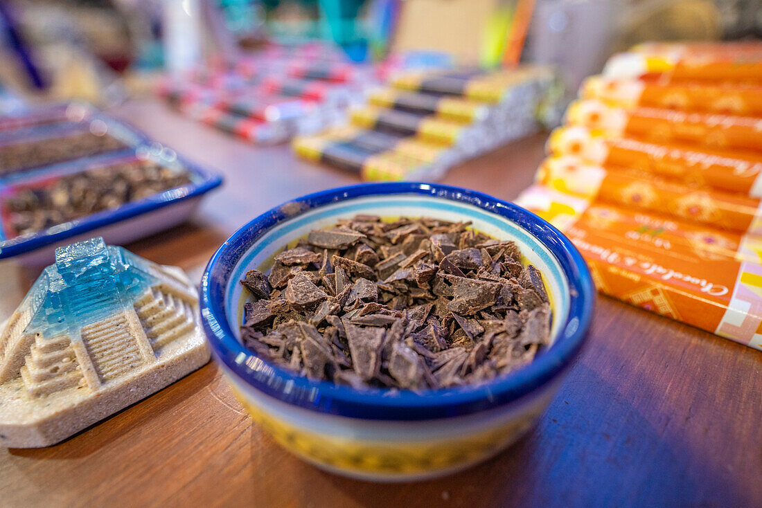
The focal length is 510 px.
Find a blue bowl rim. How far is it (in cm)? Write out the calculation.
Pixel: (401, 398)
Edges: (203, 322), (589, 316)
Size in pixels = sqrt((589 - 203)^2 + (322 - 316)^2) = 386 px
Real size: about 11.1 cm
Distance from the camera = focal length * real size / size in pixels = 510 * 11.1 / 386 = 14.7 cm
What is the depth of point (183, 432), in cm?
19.4
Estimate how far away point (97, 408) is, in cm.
19.7
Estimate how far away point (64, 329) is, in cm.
20.1
